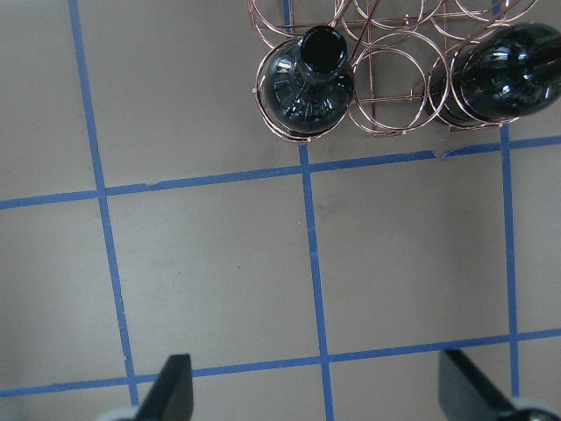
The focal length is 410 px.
Roughly how far is the spot at pixel (508, 48) from the spot at pixel (223, 81) in the actual scene?

292 mm

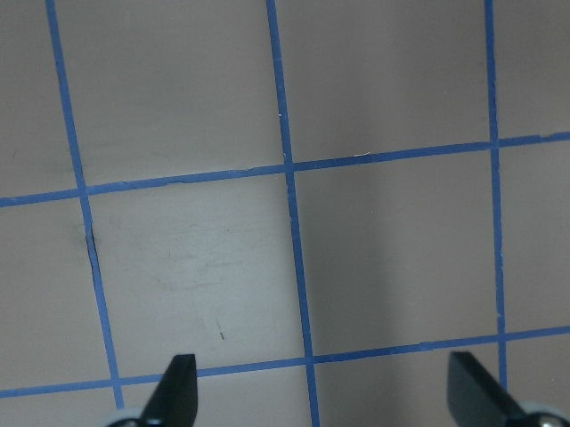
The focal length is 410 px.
Roughly how far is the spot at pixel (53, 214) from the spot at pixel (530, 172) in the actual scene?

559 mm

